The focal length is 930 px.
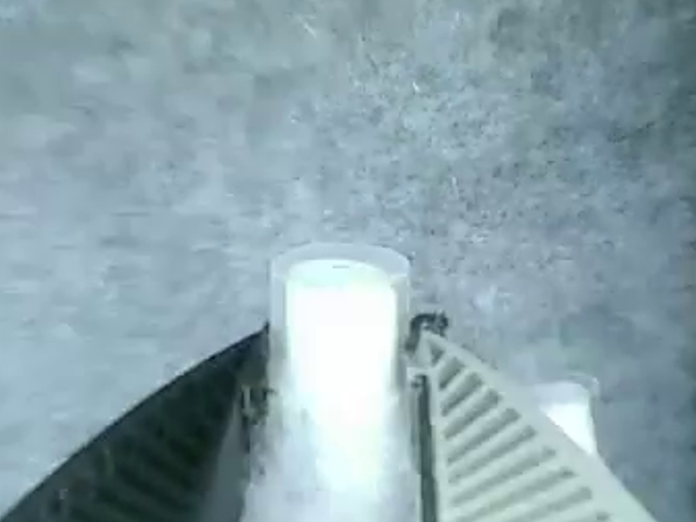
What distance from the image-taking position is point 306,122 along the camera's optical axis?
17.0 centimetres

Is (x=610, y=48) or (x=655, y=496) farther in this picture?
(x=655, y=496)

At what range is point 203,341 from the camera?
7.25 inches

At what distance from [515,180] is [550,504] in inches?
3.31

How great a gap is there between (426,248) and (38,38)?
3.22 inches

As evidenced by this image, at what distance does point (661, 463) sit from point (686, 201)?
0.170ft

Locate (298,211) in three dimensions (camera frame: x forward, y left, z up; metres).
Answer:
(0.175, 0.009, 0.009)

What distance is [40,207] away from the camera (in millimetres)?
179

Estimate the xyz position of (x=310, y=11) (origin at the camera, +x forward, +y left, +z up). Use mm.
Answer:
(164, 7, 44)

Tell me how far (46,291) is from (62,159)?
0.089 ft

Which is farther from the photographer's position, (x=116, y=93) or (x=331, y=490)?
(x=116, y=93)

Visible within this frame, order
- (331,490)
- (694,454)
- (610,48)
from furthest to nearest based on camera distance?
(694,454)
(610,48)
(331,490)

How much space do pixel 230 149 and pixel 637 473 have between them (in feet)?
0.329

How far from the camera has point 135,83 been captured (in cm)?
17.0

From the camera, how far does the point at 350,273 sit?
130 millimetres

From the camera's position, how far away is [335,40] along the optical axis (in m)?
0.166

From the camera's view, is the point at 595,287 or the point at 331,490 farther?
the point at 595,287

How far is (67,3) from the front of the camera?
16.7 cm

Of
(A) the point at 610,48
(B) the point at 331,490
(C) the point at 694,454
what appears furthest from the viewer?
(C) the point at 694,454

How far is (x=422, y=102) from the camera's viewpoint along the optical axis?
16.8cm

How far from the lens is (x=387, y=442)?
126 mm

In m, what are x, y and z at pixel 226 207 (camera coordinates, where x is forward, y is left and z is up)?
(0.176, 0.023, 0.010)
